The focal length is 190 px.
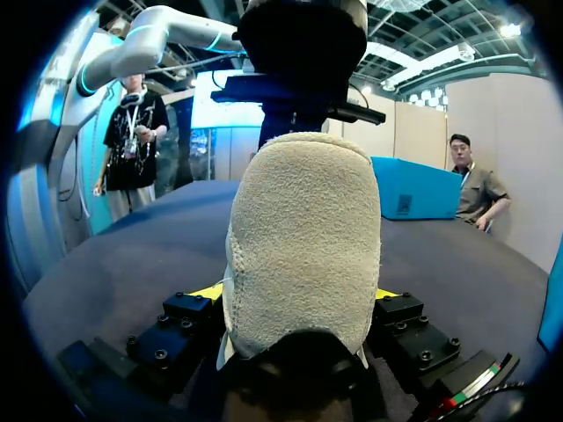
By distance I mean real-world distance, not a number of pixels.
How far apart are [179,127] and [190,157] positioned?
0.467 m

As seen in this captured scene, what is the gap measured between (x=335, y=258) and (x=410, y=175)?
0.396 meters

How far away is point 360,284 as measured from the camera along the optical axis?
6.7 cm

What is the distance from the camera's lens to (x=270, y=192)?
0.237ft

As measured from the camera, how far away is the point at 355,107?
0.110 m

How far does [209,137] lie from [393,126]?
92.98 inches

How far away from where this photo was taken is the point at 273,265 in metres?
0.067

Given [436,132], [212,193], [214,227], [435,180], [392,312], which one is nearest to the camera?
[392,312]

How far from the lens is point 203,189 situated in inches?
24.73

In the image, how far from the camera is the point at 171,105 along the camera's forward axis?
66.84 inches

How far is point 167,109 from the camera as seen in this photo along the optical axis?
170.7cm

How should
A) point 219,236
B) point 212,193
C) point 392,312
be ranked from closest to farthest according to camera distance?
point 392,312
point 219,236
point 212,193

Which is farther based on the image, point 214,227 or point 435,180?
point 435,180

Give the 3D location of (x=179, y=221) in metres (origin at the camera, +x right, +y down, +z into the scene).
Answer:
(-0.225, 0.010, 0.317)

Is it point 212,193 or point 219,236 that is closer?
point 219,236

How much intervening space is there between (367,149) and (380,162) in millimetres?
2000

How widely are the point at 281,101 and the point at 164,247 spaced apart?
24.3cm

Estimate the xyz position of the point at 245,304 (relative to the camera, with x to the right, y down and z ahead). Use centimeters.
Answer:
(-1.9, 3.5, 6.6)

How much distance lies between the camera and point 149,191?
0.973m

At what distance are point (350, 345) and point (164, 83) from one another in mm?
3877

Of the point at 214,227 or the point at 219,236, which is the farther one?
the point at 214,227

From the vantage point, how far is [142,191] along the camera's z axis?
92.0cm

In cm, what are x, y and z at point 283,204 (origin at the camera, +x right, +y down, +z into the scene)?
(-0.4, -0.5, 7.1)
